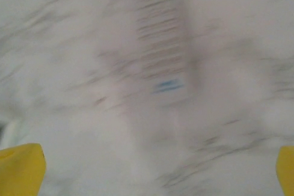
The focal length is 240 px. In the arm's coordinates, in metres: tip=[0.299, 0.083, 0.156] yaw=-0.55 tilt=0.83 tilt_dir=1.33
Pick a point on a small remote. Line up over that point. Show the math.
Small remote: at (160, 30)
Going straight down, the gripper lands at: (209, 154)
Gap right in the image ~ -0.039 m
Gap up in the image ~ 0.121 m
Image right, in the arm's axes = (cos(yaw), sin(yaw)) = (cos(-0.55), sin(-0.55)) = (0.853, -0.523)
Image up, in the arm's axes = (-sin(yaw), cos(yaw)) = (0.523, 0.853)
Move = gap right * image right + gap up * image up = -0.039 * (0.853, -0.523) + 0.121 * (0.523, 0.853) = (0.030, 0.124) m
New position = tip + move = (0.299, 0.083) + (0.030, 0.124) = (0.329, 0.207) m
Distance to move = sqrt(0.030**2 + 0.124**2) = 0.128 m
Lined up to begin with (within 0.02 m)? 0.128 >= 0.02, so no
